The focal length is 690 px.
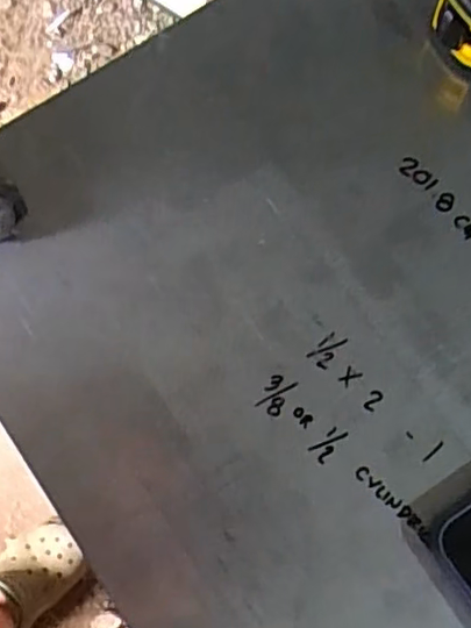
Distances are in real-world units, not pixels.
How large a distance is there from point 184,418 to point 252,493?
43mm

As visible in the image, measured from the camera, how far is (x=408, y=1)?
0.341 m

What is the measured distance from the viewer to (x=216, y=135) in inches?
13.25

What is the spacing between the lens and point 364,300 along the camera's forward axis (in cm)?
30.7

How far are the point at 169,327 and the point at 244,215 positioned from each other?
0.062 m

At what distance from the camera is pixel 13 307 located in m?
0.310

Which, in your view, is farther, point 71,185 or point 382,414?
point 71,185

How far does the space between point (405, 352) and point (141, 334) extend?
0.116 m

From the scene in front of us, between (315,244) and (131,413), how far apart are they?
0.112 meters

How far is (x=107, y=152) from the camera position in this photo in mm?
337

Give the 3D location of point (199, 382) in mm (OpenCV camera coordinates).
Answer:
(-16, 30, 298)

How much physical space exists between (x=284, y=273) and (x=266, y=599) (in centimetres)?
13.9

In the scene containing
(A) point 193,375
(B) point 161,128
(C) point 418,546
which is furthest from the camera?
(B) point 161,128

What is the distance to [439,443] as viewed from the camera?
0.284 metres

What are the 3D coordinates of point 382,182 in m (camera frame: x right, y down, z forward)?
(0.069, -0.061, 0.326)

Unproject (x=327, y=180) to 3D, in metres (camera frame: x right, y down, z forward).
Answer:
(0.043, -0.062, 0.327)

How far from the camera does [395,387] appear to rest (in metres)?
0.293

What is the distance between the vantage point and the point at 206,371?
0.984 feet

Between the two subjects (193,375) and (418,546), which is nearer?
(418,546)

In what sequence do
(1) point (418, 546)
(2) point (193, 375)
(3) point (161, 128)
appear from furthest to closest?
(3) point (161, 128) → (2) point (193, 375) → (1) point (418, 546)

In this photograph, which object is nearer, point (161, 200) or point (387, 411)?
point (387, 411)

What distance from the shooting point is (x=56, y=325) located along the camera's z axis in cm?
30.8
